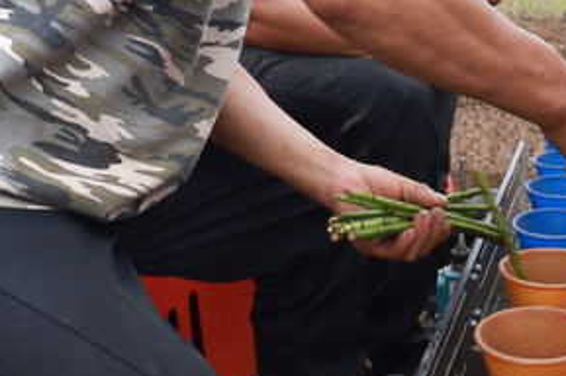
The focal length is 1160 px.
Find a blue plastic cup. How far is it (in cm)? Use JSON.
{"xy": [559, 230], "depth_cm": 150.3}
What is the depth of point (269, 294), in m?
1.167
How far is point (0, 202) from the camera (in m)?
0.893
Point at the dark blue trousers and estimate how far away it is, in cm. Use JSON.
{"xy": [386, 141], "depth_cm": 134.1}
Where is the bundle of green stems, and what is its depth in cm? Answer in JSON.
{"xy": [404, 212], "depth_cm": 111.0}
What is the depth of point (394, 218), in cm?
109.6
